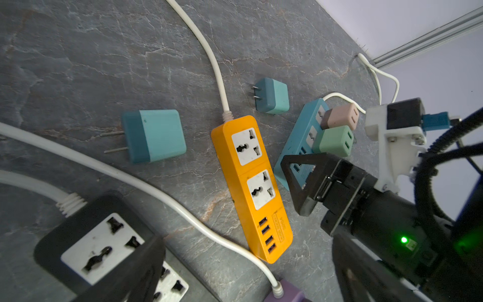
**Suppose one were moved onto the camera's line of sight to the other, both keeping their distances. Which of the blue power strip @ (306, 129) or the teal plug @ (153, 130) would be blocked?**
the blue power strip

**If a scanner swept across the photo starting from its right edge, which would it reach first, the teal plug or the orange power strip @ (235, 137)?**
the orange power strip

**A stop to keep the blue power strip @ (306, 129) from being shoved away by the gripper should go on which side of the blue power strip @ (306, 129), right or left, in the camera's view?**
right

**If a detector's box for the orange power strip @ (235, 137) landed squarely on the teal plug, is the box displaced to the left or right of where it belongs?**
left

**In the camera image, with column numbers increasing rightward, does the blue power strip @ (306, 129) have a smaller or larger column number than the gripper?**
larger

